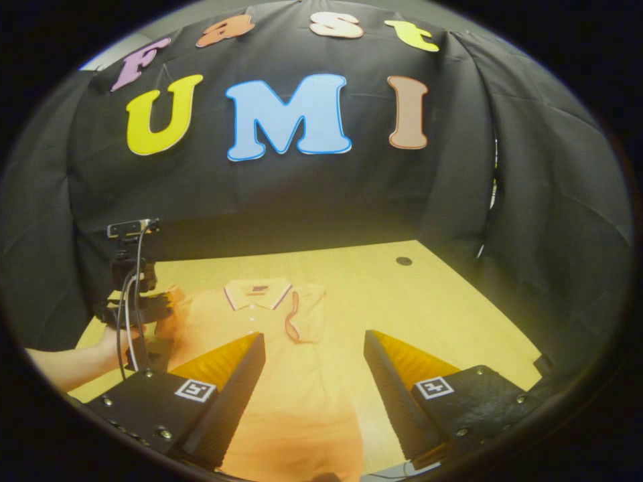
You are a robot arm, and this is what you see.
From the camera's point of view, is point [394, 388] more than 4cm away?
Yes
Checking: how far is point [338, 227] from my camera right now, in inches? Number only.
27.7
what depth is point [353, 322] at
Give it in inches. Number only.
16.8
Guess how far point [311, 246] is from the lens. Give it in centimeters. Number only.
72.4
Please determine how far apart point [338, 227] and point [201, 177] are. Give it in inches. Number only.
18.5
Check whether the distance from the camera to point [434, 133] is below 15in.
No
